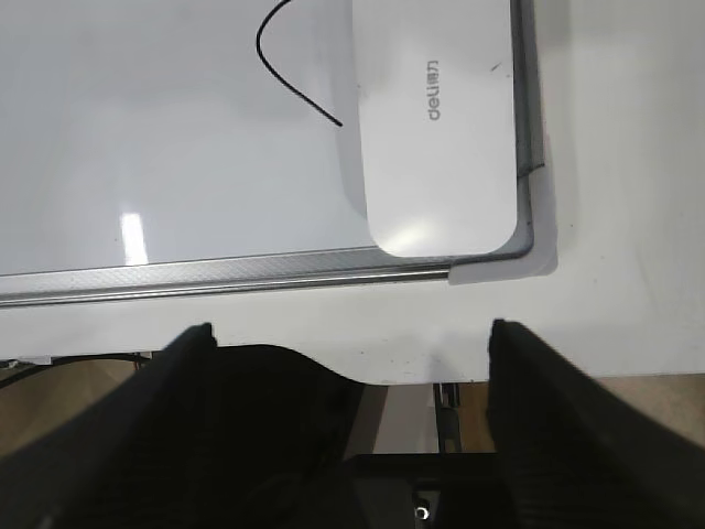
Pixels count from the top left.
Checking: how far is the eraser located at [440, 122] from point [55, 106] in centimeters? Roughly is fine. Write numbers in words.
twenty centimetres
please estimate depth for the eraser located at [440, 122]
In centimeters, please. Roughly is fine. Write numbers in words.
twenty-one centimetres
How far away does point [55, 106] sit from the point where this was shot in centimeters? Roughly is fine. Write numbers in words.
twenty-eight centimetres
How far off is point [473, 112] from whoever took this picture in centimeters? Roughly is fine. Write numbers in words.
twenty-one centimetres
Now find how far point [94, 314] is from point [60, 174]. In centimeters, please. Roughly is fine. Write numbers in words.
eight centimetres
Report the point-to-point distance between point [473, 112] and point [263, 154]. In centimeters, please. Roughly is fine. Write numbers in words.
ten centimetres
